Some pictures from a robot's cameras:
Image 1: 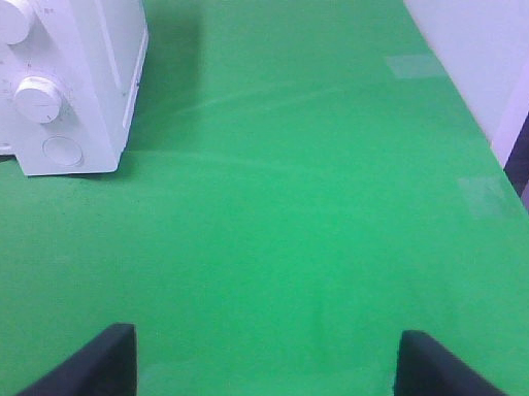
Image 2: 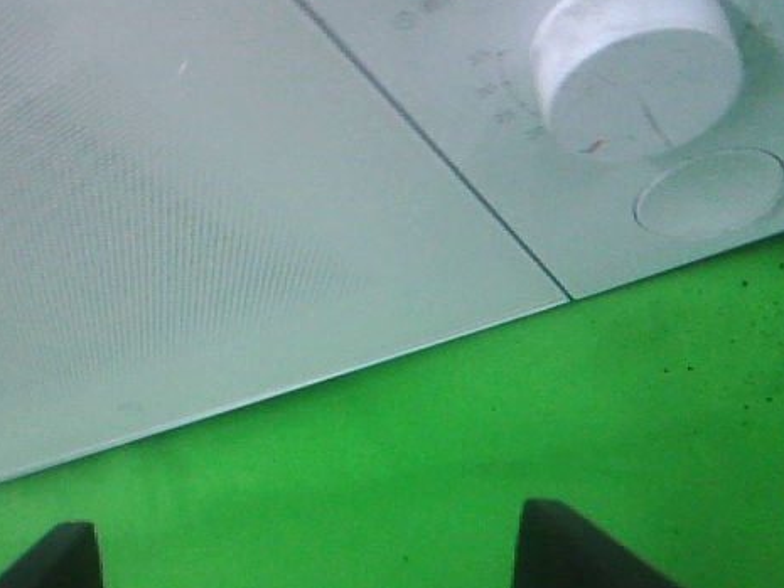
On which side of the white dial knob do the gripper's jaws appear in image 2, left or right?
left
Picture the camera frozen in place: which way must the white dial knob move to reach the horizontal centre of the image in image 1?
right
